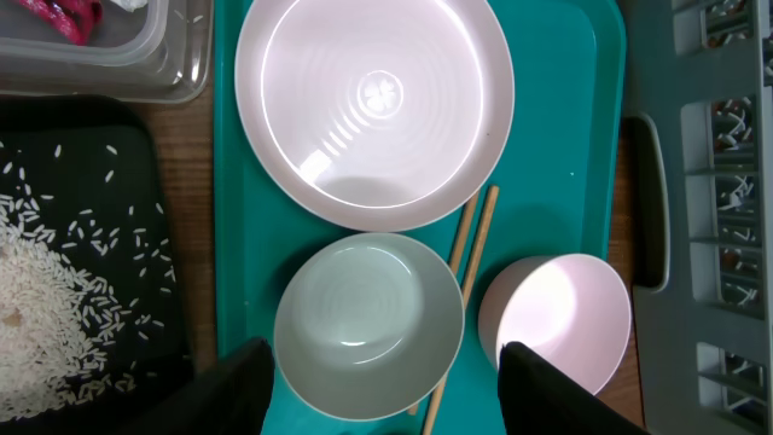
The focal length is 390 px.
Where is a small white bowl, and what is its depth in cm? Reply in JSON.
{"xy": [557, 303], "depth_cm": 33.1}
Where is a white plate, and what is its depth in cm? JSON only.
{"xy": [377, 83], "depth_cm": 26.6}
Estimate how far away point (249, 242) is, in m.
0.257
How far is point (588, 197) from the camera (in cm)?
32.9
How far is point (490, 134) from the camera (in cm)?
28.3
